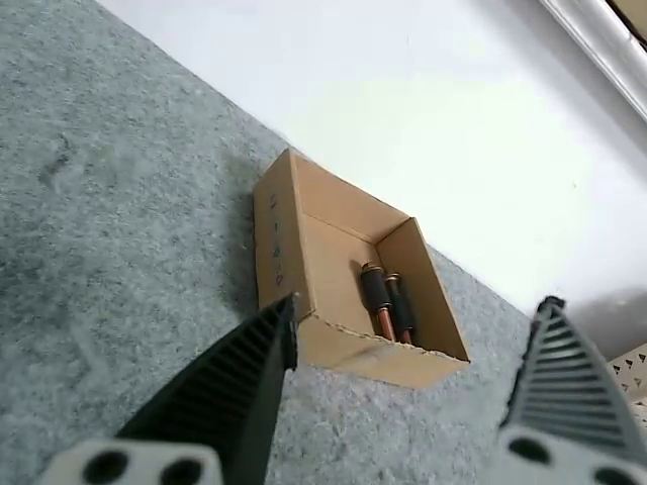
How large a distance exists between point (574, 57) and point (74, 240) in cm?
41.9

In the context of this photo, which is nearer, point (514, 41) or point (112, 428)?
point (112, 428)

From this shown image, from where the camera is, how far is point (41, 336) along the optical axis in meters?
0.20

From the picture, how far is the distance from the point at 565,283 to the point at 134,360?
0.52m

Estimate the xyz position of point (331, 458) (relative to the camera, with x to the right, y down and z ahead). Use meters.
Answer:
(0.004, 0.123, 0.261)

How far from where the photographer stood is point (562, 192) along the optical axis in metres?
0.49

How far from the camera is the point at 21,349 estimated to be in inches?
7.56

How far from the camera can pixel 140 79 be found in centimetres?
36.7

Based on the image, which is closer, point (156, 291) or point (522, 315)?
point (156, 291)

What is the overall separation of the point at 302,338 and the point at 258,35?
28.3 centimetres

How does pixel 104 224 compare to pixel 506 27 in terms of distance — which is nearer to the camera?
pixel 104 224

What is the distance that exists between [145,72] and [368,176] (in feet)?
0.77

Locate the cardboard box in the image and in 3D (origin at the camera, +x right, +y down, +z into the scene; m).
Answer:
(303, 247), at (-0.013, 0.003, 0.280)

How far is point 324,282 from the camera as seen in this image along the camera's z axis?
14.01 inches

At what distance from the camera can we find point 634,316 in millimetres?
593

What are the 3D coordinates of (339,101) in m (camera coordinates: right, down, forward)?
(0.014, -0.135, 0.440)

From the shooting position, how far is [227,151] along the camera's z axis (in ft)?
1.26

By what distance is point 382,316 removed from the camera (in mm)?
360
